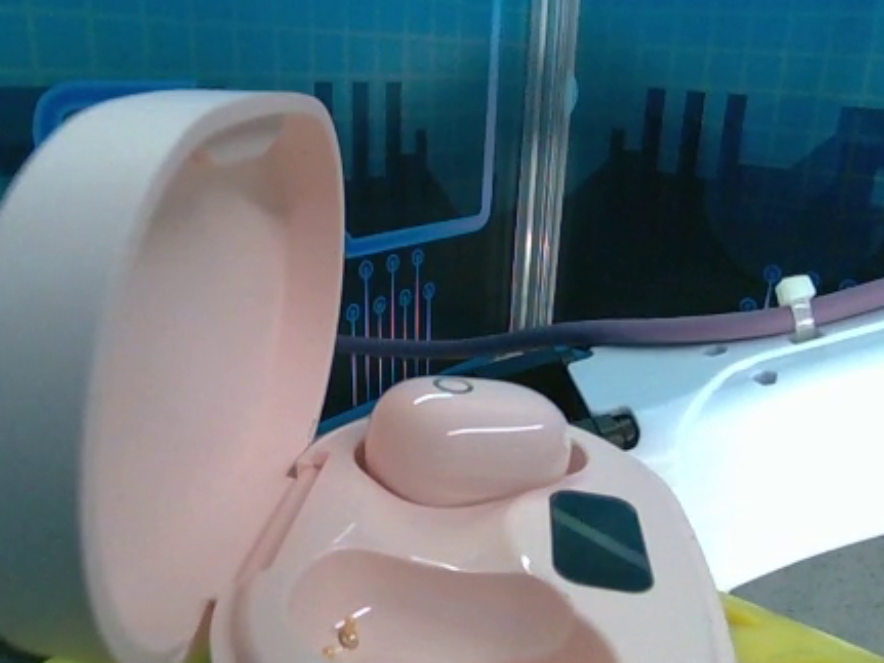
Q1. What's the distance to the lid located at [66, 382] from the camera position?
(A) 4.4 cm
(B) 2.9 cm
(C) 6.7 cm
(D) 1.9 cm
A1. A

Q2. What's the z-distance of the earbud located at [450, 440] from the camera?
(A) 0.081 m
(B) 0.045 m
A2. A

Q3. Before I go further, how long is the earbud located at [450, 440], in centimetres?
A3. 2.1 cm.

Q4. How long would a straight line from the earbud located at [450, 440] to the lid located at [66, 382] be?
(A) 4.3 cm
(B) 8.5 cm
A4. A

